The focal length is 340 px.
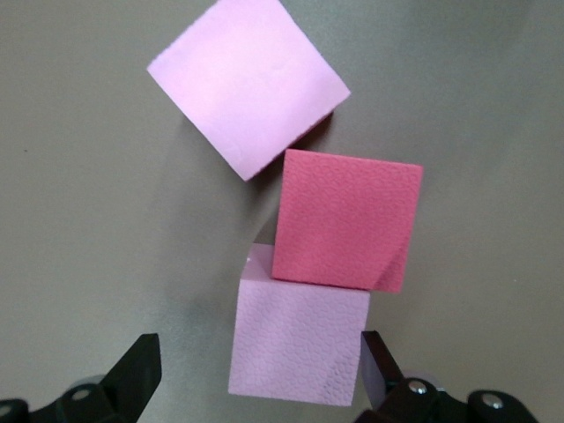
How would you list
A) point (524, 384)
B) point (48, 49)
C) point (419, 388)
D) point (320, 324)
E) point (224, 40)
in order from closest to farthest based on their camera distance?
point (419, 388) → point (224, 40) → point (320, 324) → point (48, 49) → point (524, 384)

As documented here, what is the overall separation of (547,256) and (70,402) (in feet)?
0.84

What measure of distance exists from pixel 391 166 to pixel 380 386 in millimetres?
85

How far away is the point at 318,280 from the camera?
0.502ft

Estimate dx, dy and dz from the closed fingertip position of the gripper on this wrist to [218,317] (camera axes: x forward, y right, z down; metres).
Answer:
(0.058, -0.032, 0.008)

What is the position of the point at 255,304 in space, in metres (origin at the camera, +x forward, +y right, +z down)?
(0.155, -0.013, 0.042)

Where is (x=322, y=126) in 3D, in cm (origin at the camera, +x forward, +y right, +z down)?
(20.0, 2.2, -5.1)

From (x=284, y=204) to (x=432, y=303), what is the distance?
13.4cm

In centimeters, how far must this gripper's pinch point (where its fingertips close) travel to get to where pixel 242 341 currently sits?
1.0

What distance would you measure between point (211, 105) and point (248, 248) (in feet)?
0.33

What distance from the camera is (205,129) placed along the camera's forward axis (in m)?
0.14

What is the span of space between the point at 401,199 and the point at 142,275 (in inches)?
6.46

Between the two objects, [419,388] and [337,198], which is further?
[337,198]

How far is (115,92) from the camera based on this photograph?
0.20 m

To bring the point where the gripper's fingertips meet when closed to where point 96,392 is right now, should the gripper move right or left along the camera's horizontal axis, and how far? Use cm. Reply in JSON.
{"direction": "left", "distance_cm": 4.7}

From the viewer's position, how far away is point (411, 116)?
0.651ft

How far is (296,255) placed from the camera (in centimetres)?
15.1

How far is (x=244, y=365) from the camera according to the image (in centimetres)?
15.9

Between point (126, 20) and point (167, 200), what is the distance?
10.4 cm

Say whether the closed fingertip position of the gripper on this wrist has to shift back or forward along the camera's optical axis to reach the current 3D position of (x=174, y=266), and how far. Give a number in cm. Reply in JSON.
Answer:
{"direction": "forward", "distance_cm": 5.2}

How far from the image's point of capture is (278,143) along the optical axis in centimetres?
14.3

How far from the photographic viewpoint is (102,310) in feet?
0.73

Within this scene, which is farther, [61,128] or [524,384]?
[524,384]

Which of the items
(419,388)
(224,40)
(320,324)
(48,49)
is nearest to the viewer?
(419,388)

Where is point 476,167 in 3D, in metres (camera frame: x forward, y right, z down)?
(0.203, 0.116, -0.027)

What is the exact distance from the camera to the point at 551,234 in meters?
0.21
